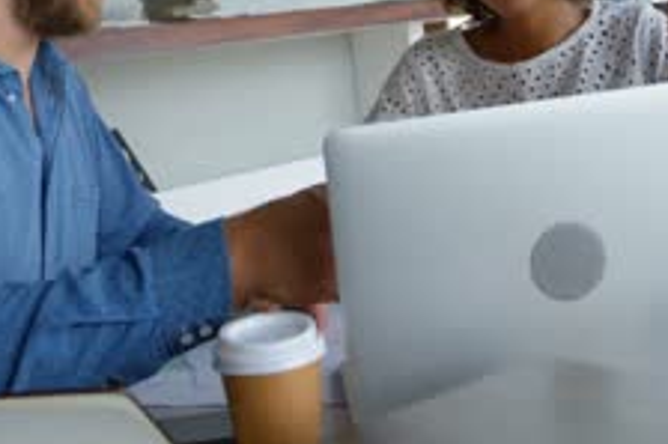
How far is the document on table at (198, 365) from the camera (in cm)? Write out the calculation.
Edges: (132, 395), (344, 331)
Real size ≈ 23.8 cm
Apparent size = √((344 - 132)² + (395 - 331)²) = 221 px
Focal length ≈ 1100 px
Distance from the camera = focal length × real size / apparent size = 1100 × 23.8 / 221 = 118.5 cm
